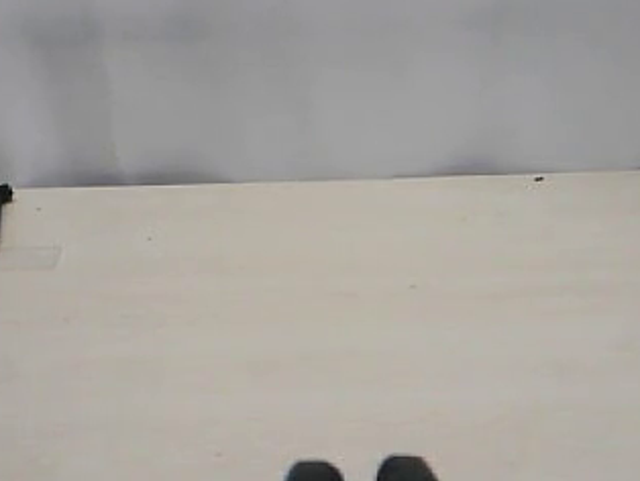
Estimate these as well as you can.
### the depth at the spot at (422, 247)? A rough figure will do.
Somewhere near 64 cm.

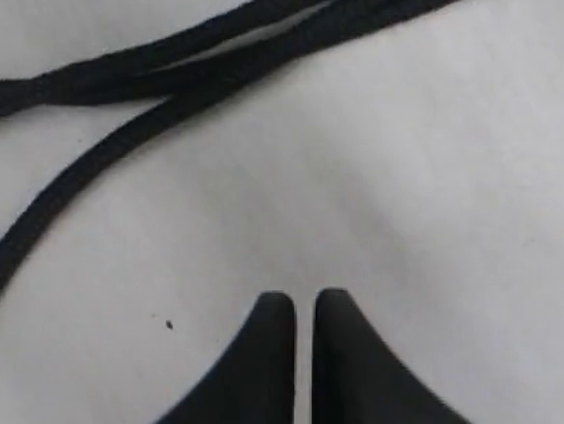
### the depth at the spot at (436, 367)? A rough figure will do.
Somewhere near 17 cm.

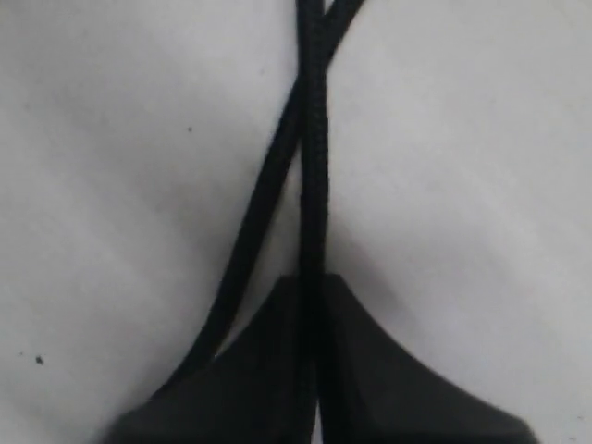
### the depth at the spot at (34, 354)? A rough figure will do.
Somewhere near 12 cm.

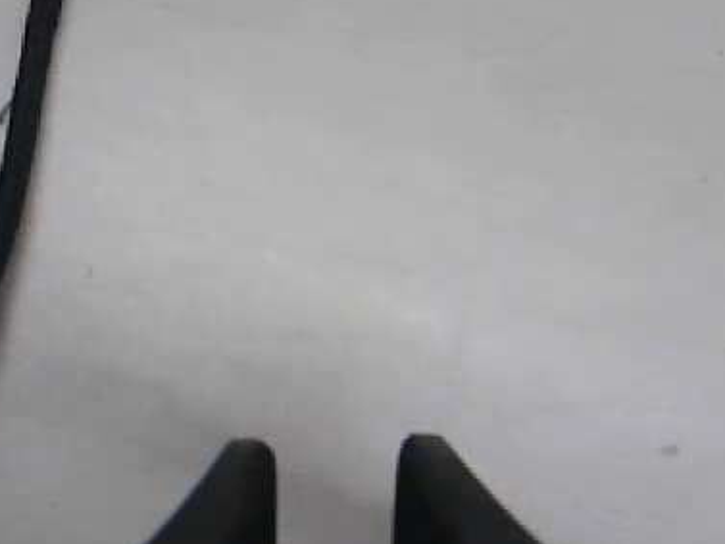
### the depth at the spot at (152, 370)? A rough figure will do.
Somewhere near 21 cm.

